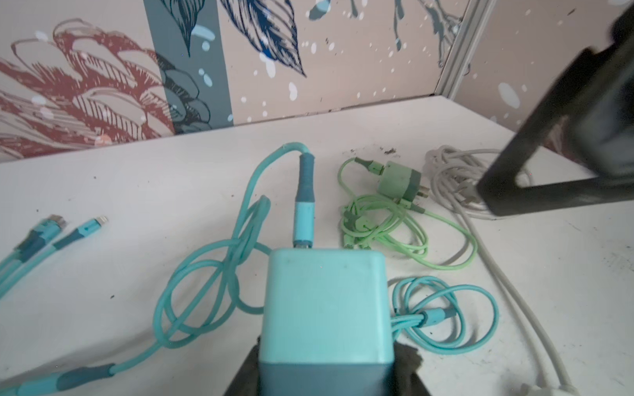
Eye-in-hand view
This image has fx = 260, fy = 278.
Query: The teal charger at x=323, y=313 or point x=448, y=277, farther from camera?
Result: Point x=448, y=277.
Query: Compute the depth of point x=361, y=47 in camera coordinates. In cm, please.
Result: 51.0cm.
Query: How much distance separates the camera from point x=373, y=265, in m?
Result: 0.085m.
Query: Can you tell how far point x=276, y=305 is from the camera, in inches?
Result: 3.1in.
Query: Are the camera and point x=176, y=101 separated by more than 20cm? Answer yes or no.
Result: Yes.
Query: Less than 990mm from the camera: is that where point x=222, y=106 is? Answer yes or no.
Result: Yes.
